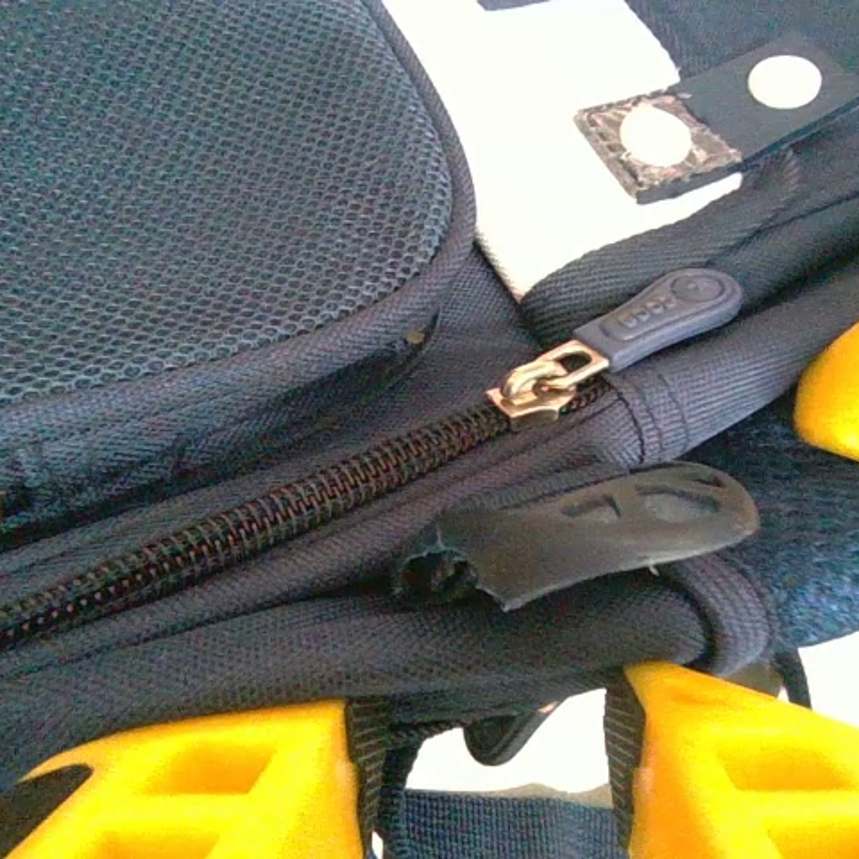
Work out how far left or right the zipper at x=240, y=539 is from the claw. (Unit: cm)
left by 3.1 centimetres
